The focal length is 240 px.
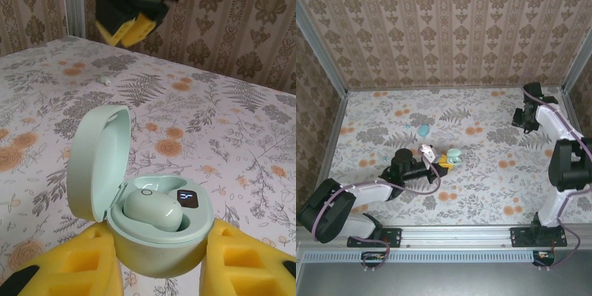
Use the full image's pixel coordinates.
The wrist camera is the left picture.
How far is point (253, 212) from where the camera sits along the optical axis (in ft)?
0.912

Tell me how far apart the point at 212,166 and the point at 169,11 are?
49.1cm

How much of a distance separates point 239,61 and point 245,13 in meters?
0.113

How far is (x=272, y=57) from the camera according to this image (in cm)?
58.6

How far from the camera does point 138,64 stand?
1.963 ft

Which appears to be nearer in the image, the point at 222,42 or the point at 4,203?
the point at 4,203

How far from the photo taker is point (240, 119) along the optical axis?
44.2 cm

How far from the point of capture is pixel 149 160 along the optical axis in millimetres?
332

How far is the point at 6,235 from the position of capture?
0.757 feet

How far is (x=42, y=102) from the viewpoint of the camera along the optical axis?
0.420 metres

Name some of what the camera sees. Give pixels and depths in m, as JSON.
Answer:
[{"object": "charging case", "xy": [159, 247], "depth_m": 0.072}, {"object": "little dark display", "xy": [187, 198], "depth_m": 0.098}]

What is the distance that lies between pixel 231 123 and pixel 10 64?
1.570ft

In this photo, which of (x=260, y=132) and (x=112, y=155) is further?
(x=260, y=132)

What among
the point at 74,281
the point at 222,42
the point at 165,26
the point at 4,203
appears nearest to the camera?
the point at 74,281

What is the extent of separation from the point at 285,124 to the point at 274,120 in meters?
0.022

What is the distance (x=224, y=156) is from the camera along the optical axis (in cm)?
35.3

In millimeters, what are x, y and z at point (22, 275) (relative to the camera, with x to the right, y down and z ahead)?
(-31, 32, 60)

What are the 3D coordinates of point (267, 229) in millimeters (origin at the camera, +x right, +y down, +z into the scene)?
(133, 91, 262)
